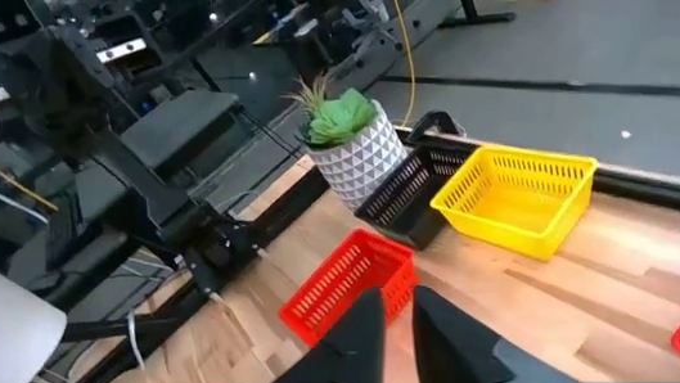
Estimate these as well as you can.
1. For my lab report, what is the width of the yellow basket @ 513,198?
A) 288 millimetres B) 545 millimetres C) 152 millimetres
C
2. Could you tell me how far apart the yellow basket @ 513,198 and the black basket @ 396,211 really are?
A) 273 millimetres B) 438 millimetres C) 170 millimetres D) 704 millimetres
C
3. Work out how far the yellow basket @ 513,198 is from the camera's viewpoint.
A) 1184 millimetres B) 793 millimetres C) 531 millimetres D) 1768 millimetres
C
